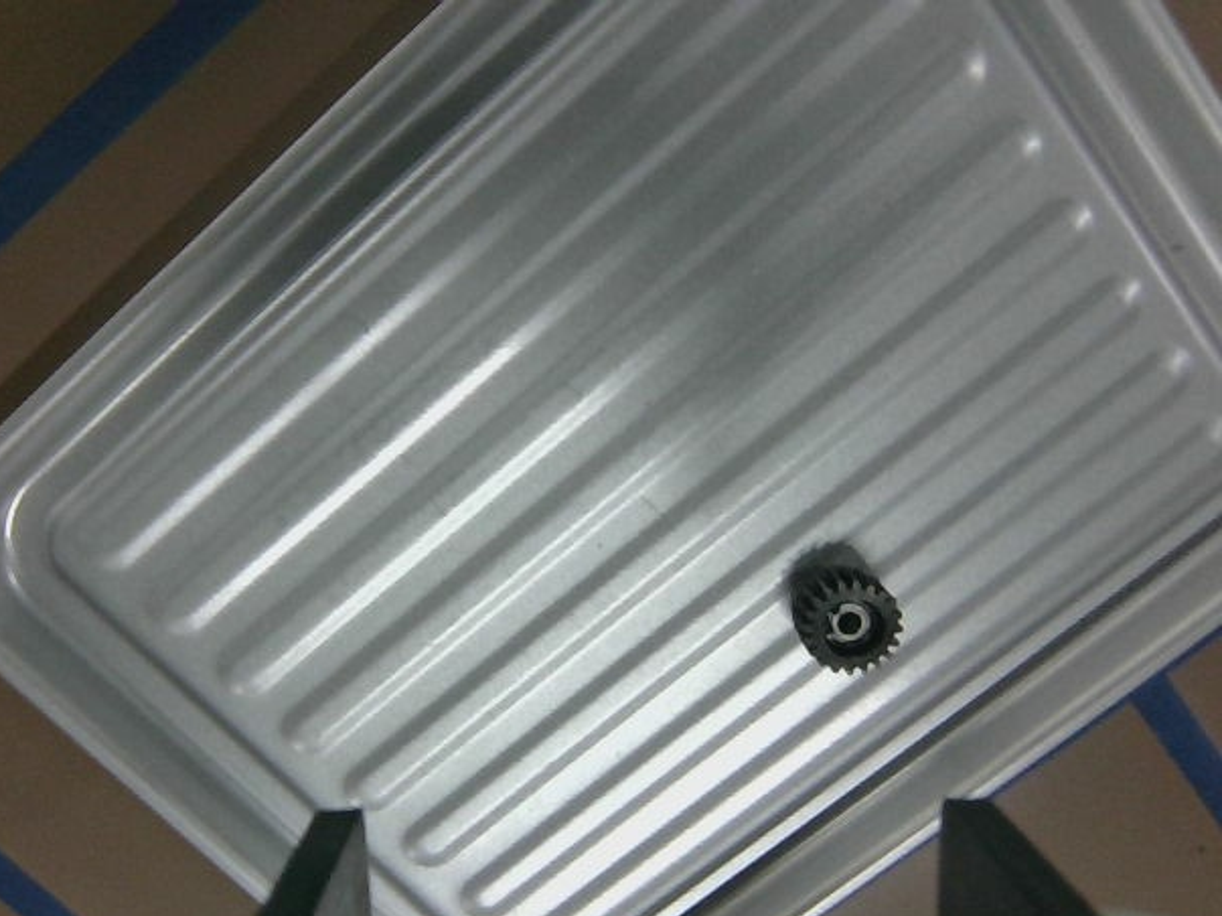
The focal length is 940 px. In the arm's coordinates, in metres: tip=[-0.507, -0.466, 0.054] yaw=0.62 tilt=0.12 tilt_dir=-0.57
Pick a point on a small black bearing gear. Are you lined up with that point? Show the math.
Small black bearing gear: pixel (846, 613)
Going straight down, the gripper lands at: (620, 698)
Error right in the image ≈ 0.048 m
Error up in the image ≈ 0.021 m
Image right, in the arm's axes = (cos(yaw), sin(yaw)) = (cos(0.62), sin(0.62)) = (0.814, 0.581)
Image up, in the arm's axes = (-sin(yaw), cos(yaw)) = (-0.581, 0.814)
Move = error right × image right + error up × image up = 0.048 × (0.814, 0.581) + 0.021 × (-0.581, 0.814) = (0.027, 0.045) m
Goal = tip + move = (-0.507, -0.466) + (0.027, 0.045) = (-0.480, -0.421) m
Length of the move = √(0.027² + 0.045²) = 0.052 m
Lined up (within 0.02 m)? 0.052 ≥ 0.02, so no
